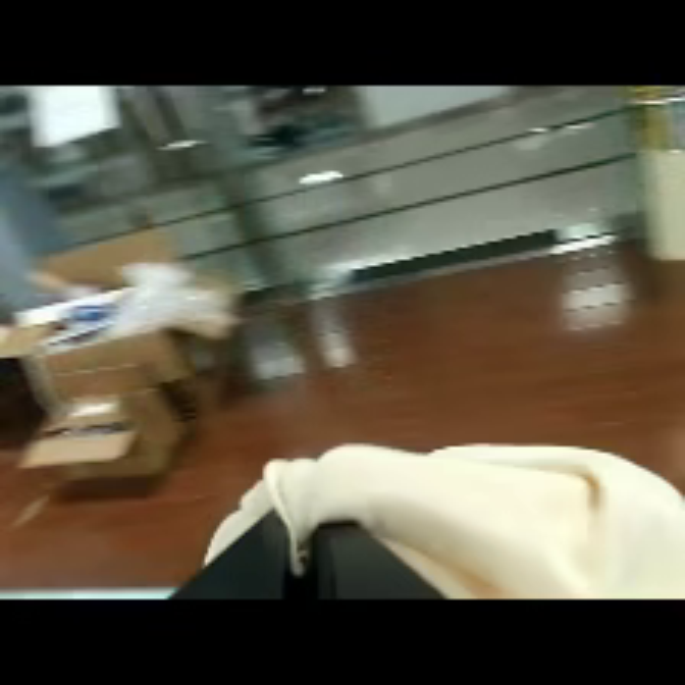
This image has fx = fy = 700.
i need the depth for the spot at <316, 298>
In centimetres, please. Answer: 232.8
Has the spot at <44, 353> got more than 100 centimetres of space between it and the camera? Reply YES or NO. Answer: YES
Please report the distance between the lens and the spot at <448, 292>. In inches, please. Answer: 84.6
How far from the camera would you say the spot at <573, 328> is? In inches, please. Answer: 70.3
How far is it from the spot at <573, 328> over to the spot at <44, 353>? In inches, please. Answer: 54.4
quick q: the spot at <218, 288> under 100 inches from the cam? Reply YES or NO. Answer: YES
